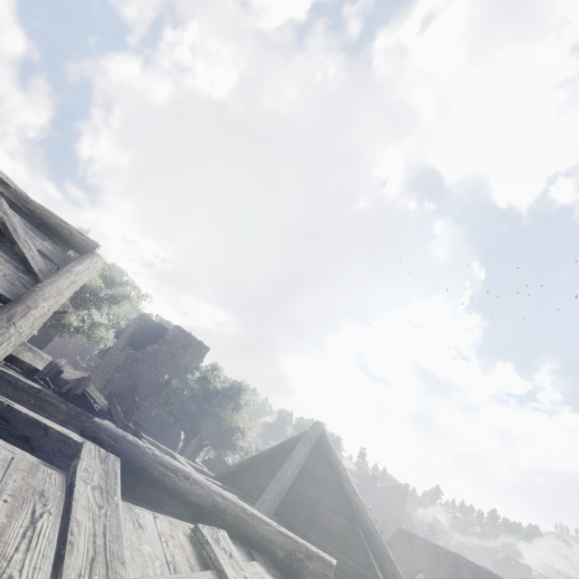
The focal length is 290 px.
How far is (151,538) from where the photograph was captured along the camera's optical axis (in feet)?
9.09

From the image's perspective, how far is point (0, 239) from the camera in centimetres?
462

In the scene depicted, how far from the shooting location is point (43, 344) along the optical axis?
781 inches

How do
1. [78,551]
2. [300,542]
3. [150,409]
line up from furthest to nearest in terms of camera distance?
1. [150,409]
2. [300,542]
3. [78,551]

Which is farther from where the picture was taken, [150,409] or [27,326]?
[150,409]

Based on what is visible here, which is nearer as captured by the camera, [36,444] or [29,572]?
[29,572]

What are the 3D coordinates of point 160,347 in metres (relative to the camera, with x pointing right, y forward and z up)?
(-11.24, 25.23, -5.09)

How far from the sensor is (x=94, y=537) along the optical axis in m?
2.19

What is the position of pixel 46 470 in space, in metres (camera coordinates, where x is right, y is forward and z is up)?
(-2.20, 2.62, -1.64)

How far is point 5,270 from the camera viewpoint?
4.21m

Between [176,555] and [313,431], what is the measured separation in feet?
26.3

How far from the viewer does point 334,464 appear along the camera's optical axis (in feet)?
30.9

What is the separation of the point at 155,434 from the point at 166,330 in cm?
864

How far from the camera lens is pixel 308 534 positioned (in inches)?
339

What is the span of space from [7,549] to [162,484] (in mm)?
3310

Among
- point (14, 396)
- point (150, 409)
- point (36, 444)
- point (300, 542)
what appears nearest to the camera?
point (300, 542)

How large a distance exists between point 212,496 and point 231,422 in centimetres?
1528

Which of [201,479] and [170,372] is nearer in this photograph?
[201,479]

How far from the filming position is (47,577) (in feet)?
5.70

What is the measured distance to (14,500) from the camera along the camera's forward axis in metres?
2.11

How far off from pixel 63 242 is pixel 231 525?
6.52 metres

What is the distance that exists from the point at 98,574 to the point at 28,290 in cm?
384

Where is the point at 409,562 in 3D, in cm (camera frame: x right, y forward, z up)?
(1326, 3203, -3018)
